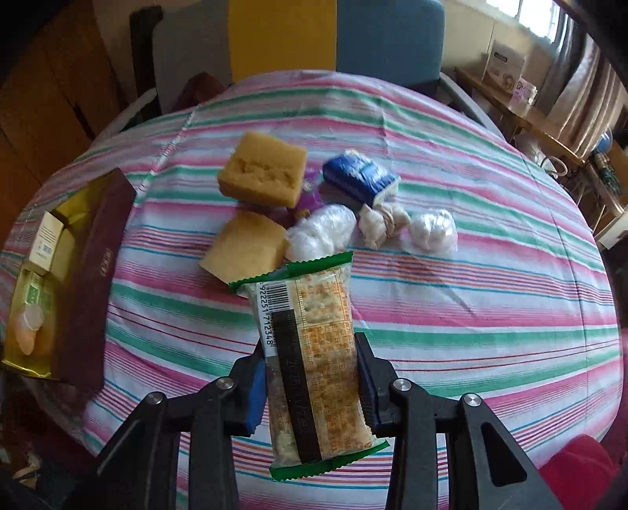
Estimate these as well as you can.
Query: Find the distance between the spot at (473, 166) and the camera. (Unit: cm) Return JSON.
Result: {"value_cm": 38.0}
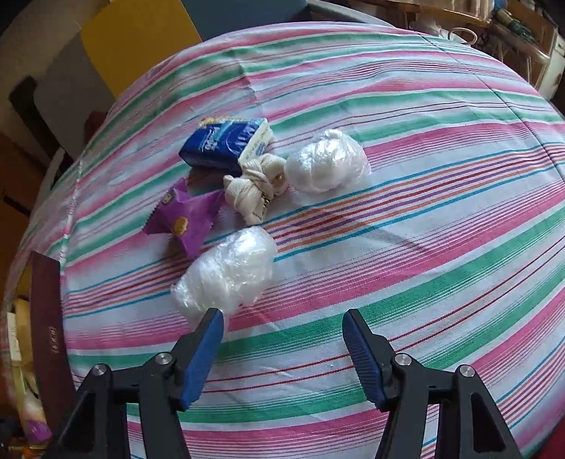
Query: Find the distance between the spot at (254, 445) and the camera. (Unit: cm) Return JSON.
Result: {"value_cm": 10.3}
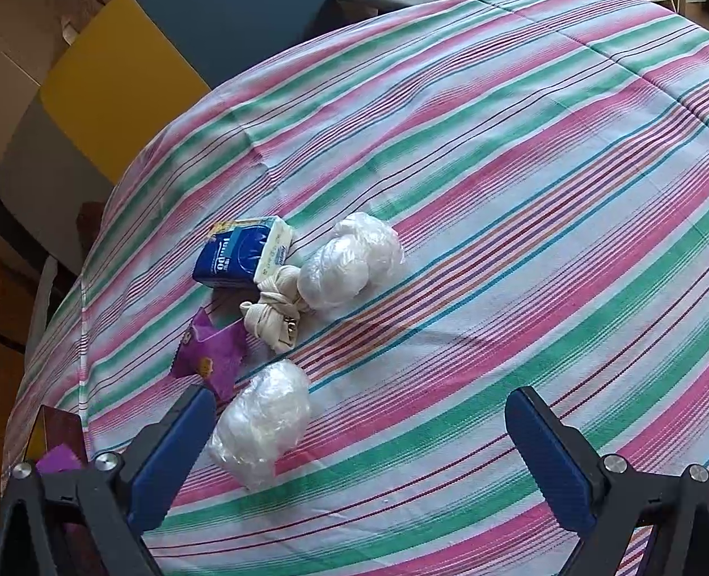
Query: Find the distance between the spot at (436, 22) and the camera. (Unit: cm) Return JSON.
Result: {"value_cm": 31.5}
